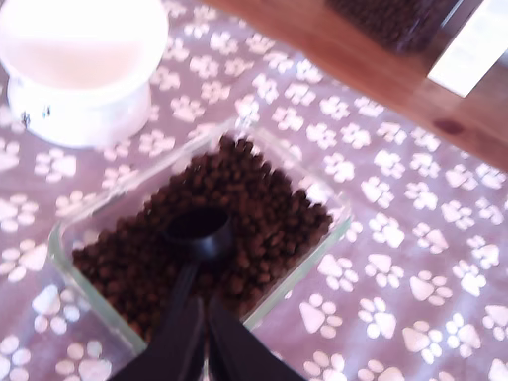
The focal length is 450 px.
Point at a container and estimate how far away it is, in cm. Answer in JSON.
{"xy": [80, 41], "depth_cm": 38.0}
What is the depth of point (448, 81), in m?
0.552
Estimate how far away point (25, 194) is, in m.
0.329
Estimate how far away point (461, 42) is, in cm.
51.7
